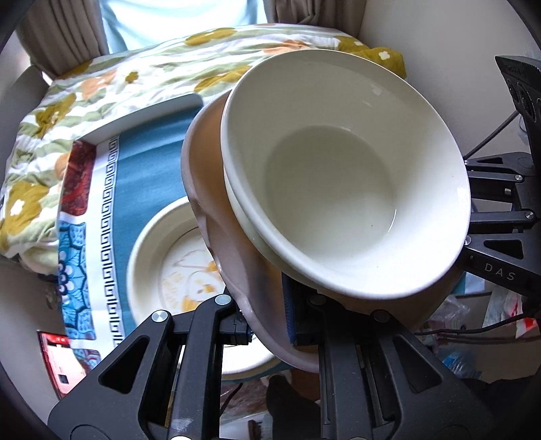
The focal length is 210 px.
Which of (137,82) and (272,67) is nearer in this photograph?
(272,67)

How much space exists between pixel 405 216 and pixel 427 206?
15mm

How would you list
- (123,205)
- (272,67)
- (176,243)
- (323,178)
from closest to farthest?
(272,67)
(323,178)
(176,243)
(123,205)

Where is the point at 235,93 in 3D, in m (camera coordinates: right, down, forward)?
(-0.014, -0.045, 0.074)

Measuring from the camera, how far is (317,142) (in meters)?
0.117

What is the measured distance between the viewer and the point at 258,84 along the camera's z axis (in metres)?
0.085

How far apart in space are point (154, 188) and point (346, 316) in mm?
280

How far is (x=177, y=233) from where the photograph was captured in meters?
0.213

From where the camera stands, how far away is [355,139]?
12.0 centimetres

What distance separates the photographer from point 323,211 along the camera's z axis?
0.107 m

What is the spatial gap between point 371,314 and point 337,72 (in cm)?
12.1

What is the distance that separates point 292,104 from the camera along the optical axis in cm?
10.3

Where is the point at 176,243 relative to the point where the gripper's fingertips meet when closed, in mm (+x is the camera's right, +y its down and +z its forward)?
(-103, 4, 81)

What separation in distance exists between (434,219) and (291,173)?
81 mm

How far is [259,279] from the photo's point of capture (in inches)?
3.12

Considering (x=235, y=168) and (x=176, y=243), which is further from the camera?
(x=176, y=243)

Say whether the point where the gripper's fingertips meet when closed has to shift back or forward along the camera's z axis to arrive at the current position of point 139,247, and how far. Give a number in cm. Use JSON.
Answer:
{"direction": "forward", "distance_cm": 5.6}

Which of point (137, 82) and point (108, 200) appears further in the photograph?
point (137, 82)

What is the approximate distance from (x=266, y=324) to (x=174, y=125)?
32.6cm

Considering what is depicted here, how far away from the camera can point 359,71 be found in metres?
0.092

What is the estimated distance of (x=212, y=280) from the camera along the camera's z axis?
201 mm

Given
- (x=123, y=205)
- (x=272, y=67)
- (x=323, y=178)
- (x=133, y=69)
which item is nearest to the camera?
(x=272, y=67)

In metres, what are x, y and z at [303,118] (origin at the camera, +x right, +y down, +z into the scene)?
(0.019, -0.051, 0.112)

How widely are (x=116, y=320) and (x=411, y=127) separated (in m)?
0.356

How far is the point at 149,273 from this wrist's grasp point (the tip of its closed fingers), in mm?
149

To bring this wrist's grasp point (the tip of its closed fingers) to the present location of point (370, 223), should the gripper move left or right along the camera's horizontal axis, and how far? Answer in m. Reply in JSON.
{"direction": "right", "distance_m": 0.055}

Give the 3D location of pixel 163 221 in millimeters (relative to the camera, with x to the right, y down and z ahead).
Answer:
(-114, 15, 201)
